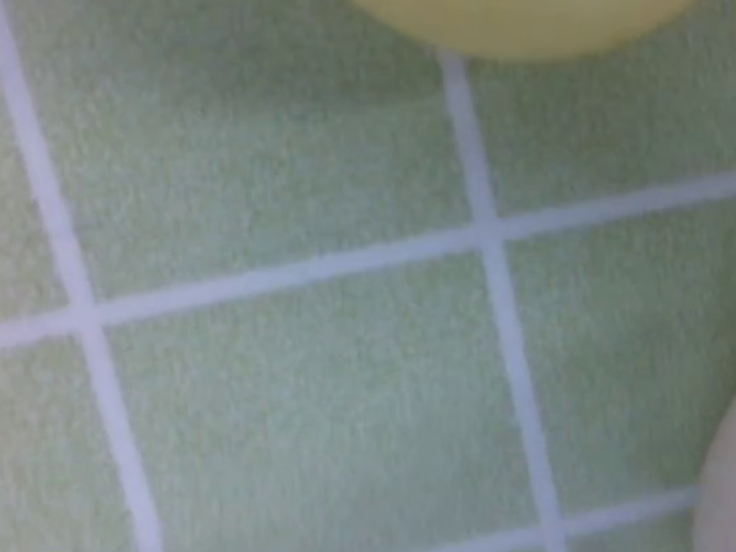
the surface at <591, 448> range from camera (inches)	6
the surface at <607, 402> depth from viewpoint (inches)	6
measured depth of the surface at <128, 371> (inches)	6
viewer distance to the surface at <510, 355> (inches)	6
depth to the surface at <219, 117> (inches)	6
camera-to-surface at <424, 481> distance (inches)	6
